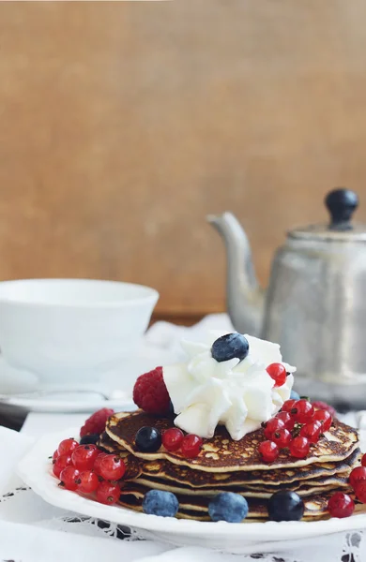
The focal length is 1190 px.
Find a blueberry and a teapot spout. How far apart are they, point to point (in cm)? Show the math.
Blueberry: at (228, 508), depth ≈ 42.4 cm
Teapot spout: at (240, 276), depth ≈ 73.1 cm
Gap across the image ≈ 8.6 cm
Depth gap = 73.1 - 42.4 = 30.7 cm
Distance = √(gap across the image² + depth gap²) = √(8.6² + 30.7²) = 31.9 cm
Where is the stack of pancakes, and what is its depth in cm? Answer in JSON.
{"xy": [230, 468], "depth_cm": 44.3}
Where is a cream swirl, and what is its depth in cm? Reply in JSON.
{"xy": [225, 388], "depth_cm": 49.0}
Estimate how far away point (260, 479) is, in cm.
44.7
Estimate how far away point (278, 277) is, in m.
0.685
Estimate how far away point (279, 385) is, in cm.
49.9
